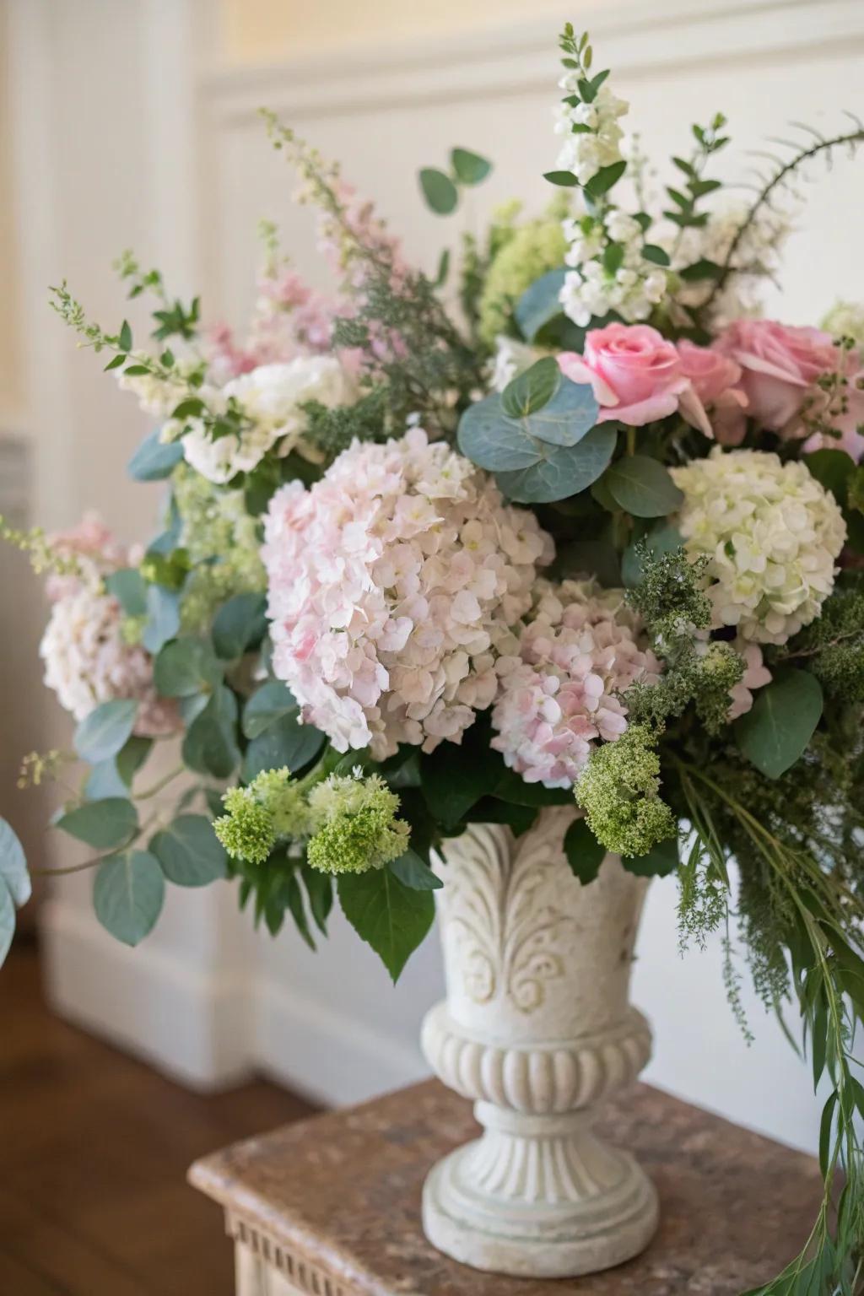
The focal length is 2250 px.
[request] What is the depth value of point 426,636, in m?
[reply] approx. 1.171 m
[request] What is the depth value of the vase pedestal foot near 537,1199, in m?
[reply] approx. 1.376 m
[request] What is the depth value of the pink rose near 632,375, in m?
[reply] approx. 1.211 m
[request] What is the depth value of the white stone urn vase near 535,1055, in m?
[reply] approx. 1.343 m
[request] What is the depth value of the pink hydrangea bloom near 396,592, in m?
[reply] approx. 1.179 m
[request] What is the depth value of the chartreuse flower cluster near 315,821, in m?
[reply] approx. 1.169 m
